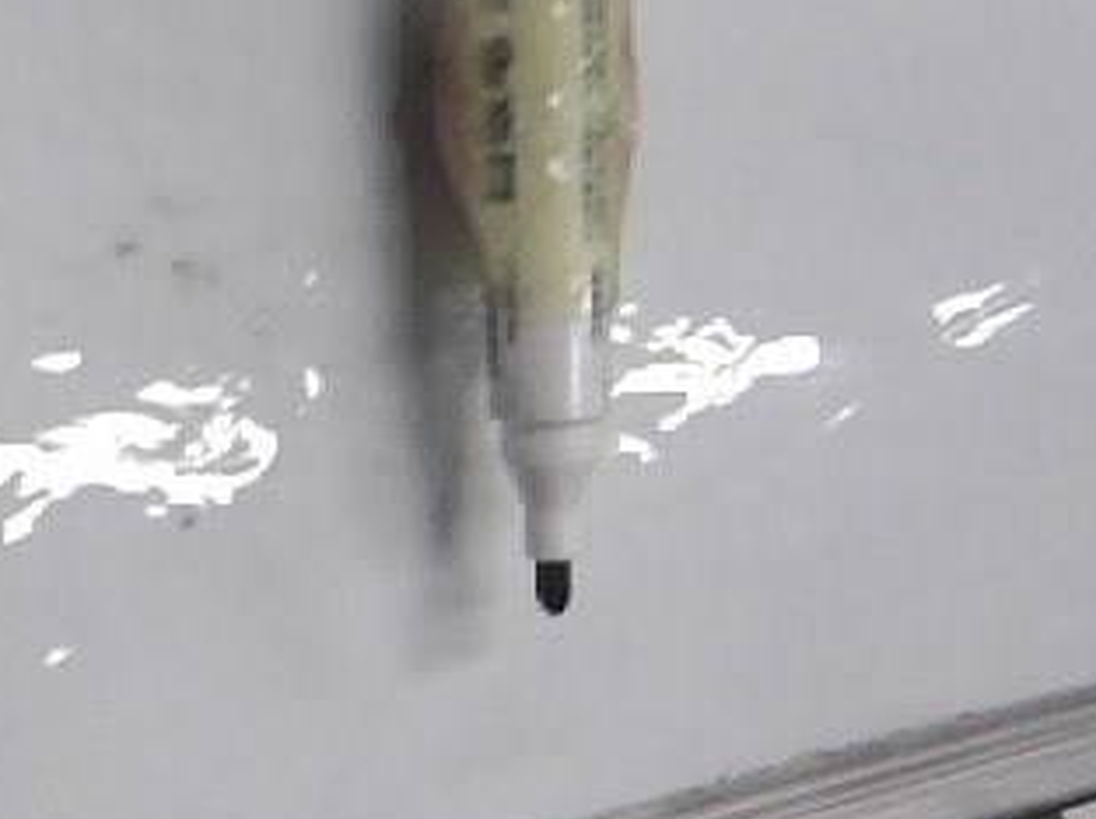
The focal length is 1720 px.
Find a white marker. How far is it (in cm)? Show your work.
Pixel: (537, 50)
Opposite edges: (463, 208), (621, 208)
Size in the image = 621 - 463 = 158 px
Physical size ≈ 2.0 cm
Distance from the camera = focal length · physical size / size in the image = 1720 · 2.0 / 158 = 21.8 cm
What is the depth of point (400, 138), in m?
0.221
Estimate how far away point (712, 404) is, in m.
0.255
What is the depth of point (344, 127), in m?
0.217
